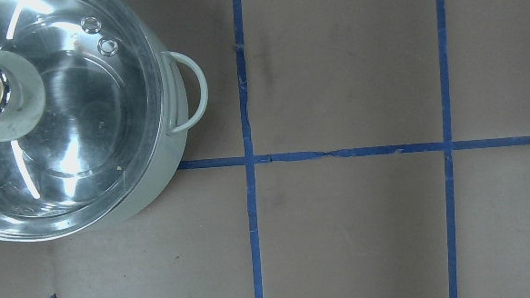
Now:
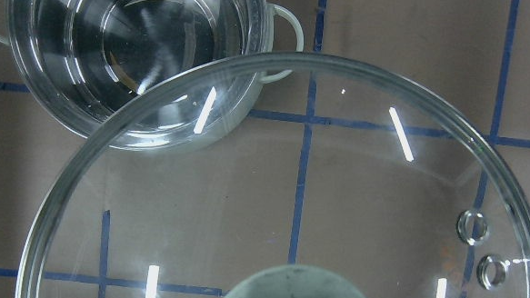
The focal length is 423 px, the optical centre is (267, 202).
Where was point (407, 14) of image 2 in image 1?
[330, 34]
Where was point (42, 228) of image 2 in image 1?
moved
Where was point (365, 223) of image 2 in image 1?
[330, 259]
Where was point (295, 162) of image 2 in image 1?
[242, 207]
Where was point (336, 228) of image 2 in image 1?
[301, 269]
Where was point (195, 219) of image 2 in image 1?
[146, 288]
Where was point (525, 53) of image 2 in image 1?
[463, 50]
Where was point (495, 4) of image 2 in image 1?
[419, 7]
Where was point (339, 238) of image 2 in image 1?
[306, 279]
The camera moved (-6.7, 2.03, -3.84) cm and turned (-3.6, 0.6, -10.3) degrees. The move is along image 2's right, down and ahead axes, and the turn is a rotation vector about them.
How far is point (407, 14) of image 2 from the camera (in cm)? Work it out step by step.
Same point in image 1: (330, 34)
Lens distortion: small
Without the rotation = (330, 34) rotated by (3.6, -0.6, 10.3) degrees = (359, 17)
Parallax in x = 359 − 407 = -48 px
Pixels from centre = 359 − 267 = 92 px
Depth = (focal length × move right − pixels from centre × move ahead) ÷ parallax = (423 × (-6.7) − 92 × (-3.84)) ÷ (-48) = (-2834.1 − (-353.28)) ÷ (-48) = -2480.82 ÷ (-48) = 51.7 cm
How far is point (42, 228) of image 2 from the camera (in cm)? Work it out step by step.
Same point in image 1: it moved, so can't triangulate
Depth by eye ≈ 18.4 cm
